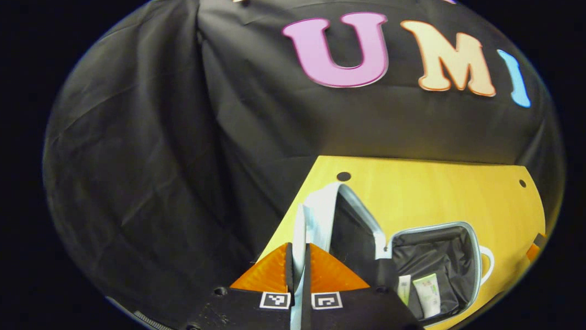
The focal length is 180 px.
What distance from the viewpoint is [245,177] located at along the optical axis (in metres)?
0.846

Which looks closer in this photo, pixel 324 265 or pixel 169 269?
pixel 324 265

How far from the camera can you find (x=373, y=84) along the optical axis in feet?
1.493

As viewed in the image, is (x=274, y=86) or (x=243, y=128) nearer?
(x=274, y=86)

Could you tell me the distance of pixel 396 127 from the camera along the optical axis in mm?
523

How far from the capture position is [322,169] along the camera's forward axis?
693 mm

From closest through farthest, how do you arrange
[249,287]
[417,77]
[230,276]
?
[249,287] → [417,77] → [230,276]

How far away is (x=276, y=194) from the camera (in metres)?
0.958

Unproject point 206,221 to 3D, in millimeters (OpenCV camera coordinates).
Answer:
(-346, 249, 605)

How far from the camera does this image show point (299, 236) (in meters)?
0.126

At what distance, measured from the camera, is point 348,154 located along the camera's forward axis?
0.682 meters

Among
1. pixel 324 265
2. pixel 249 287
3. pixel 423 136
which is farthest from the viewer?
pixel 423 136

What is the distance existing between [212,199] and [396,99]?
0.798 m

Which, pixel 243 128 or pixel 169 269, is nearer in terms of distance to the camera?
pixel 169 269

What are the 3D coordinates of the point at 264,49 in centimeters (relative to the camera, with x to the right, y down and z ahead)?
(-10.4, -46.3, 48.7)

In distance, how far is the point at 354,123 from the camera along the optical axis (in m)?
0.579

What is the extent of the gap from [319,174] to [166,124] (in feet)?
1.975

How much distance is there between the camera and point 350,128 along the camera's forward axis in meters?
0.601

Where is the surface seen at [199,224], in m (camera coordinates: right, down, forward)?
(-0.363, 0.256, 0.575)

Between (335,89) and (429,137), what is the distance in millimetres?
390

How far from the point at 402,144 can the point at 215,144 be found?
740mm

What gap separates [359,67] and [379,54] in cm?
8.2

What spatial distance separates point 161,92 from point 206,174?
0.400m
